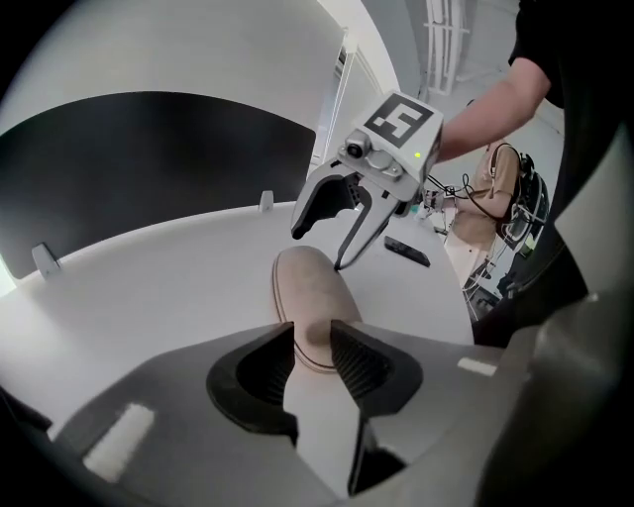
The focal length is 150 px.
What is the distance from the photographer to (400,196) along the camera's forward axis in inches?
4.96

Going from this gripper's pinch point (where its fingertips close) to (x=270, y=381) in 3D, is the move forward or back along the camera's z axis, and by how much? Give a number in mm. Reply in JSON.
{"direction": "back", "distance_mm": 39}

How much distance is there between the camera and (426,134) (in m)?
0.086

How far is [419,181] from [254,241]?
0.916ft

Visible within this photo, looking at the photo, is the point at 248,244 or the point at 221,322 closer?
the point at 221,322

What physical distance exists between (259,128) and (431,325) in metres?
0.534

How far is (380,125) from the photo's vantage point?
0.106 meters

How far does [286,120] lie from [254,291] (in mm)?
407

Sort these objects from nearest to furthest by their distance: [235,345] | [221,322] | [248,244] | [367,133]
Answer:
1. [235,345]
2. [367,133]
3. [221,322]
4. [248,244]

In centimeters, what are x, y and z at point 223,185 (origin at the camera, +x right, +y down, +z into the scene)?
(-20.5, -14.6, 28.7)

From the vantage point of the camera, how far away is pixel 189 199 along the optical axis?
24.2cm

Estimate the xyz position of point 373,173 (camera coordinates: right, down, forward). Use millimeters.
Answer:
(61, -81, 139)

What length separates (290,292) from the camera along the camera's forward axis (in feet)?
0.423

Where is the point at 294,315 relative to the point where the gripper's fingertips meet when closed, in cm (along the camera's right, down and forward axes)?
(-2.5, -0.1, 0.6)

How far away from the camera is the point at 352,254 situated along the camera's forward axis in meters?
0.142

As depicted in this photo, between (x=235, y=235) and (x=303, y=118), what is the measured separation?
2.147 ft

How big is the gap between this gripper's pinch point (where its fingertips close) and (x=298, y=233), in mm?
111

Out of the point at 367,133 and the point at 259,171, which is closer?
the point at 367,133

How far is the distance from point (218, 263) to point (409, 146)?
0.909 ft

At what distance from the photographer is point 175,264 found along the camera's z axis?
0.179m

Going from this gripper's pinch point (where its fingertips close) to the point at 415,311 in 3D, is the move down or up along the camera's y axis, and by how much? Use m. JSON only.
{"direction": "down", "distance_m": 0.057}

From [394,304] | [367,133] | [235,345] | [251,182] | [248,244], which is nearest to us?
[235,345]

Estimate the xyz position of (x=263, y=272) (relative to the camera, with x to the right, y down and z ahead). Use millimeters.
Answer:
(-81, 34, 223)

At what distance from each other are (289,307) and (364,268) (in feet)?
0.726

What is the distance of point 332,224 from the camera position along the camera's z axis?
0.465 metres

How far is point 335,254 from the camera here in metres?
0.321

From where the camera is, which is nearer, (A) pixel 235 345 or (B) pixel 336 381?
(A) pixel 235 345
